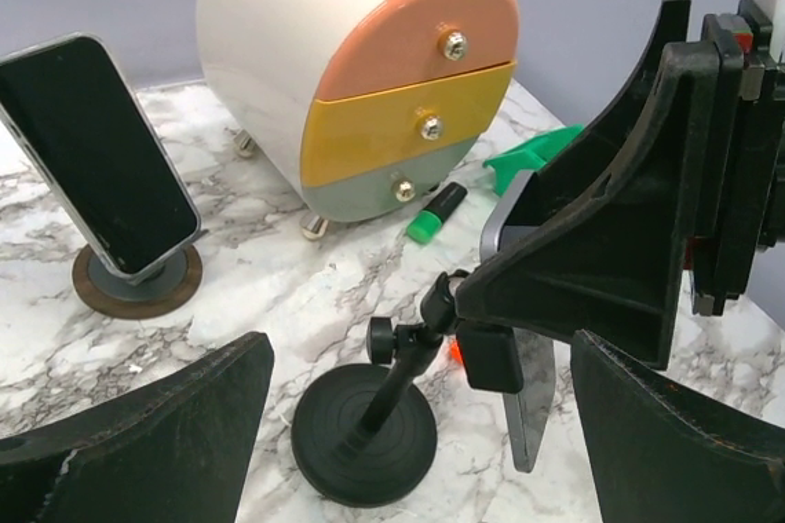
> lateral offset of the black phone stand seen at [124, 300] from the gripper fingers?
left by 24.2 cm
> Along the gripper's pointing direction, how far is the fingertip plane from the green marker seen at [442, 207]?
~35.4 cm
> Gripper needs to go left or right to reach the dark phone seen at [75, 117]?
left
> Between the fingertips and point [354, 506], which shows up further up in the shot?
the fingertips
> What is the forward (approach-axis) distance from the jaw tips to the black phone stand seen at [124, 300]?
~17.1 cm
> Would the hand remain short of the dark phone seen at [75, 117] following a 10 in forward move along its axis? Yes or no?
no
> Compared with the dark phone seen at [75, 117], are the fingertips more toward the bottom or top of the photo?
bottom
